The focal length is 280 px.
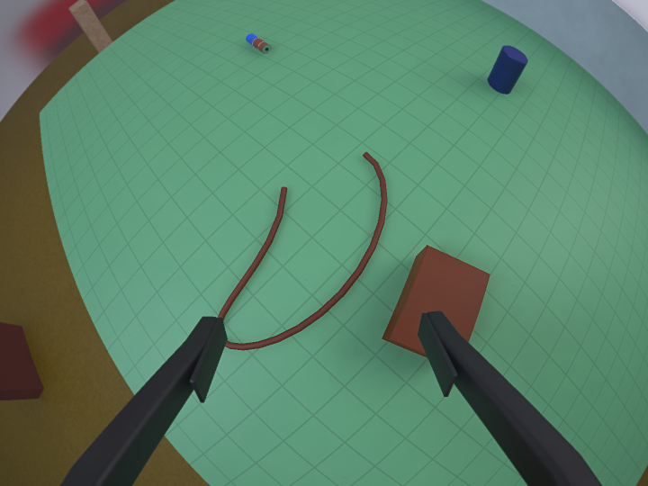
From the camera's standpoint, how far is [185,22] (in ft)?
1.239

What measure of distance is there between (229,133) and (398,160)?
0.174 meters

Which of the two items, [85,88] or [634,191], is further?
[85,88]

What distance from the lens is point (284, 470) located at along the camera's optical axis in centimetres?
17.2

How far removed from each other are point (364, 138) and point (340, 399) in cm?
23.0

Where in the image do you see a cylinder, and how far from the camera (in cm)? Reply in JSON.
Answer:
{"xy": [507, 69], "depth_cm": 24.1}

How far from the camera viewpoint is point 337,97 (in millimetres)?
277

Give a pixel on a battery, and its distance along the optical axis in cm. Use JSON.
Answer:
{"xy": [258, 43], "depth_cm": 30.4}

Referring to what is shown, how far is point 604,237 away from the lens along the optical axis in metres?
0.213

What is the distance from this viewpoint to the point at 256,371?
0.653 feet

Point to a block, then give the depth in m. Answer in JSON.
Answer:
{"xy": [435, 293], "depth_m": 0.178}

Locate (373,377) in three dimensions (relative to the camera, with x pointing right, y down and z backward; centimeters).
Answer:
(3.7, 10.1, -19.4)

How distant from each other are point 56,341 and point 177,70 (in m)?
1.332

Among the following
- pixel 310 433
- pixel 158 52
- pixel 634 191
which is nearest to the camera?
pixel 310 433

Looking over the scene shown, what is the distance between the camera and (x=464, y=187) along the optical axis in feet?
0.779

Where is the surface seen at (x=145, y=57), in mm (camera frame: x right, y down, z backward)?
(-313, -325, -349)

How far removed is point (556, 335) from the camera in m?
0.189

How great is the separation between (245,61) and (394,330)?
1.179 ft

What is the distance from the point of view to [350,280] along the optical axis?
0.696 ft
